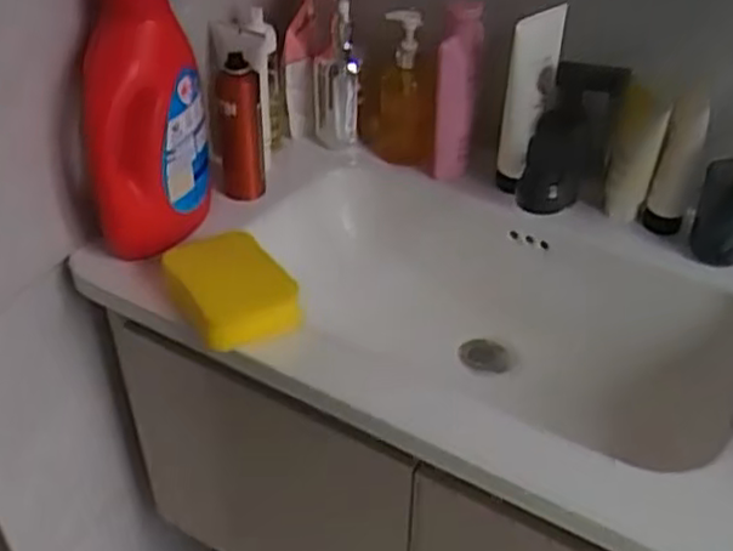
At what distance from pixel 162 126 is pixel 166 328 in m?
0.193

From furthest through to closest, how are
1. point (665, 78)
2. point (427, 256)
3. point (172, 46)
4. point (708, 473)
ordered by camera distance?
point (427, 256) → point (665, 78) → point (172, 46) → point (708, 473)

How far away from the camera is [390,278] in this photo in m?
0.964

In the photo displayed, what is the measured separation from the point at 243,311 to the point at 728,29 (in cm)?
53.8

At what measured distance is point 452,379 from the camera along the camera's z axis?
774 millimetres

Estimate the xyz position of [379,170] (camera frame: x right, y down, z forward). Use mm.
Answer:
(15, -125, 990)

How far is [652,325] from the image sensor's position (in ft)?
2.905

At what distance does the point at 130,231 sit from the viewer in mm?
854

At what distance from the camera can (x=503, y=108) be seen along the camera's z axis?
95.0 cm

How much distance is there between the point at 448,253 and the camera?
0.953 meters

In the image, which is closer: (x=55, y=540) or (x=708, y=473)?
(x=708, y=473)

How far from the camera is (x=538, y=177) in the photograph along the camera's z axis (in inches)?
29.08

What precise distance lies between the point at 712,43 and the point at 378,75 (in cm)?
35.8

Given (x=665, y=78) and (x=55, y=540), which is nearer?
(x=665, y=78)

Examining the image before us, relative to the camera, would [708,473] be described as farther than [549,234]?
No

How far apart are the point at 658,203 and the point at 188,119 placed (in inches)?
19.80

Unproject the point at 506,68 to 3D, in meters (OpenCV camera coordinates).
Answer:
(0.152, -0.224, 0.905)

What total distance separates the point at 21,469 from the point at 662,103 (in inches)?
31.34

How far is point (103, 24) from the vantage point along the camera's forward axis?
72.5 centimetres

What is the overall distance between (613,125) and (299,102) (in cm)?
38.6

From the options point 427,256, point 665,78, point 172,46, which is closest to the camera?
point 172,46

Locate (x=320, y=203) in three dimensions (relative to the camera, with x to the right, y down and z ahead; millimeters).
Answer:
(-52, -83, 961)

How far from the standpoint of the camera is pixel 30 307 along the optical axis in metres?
0.840
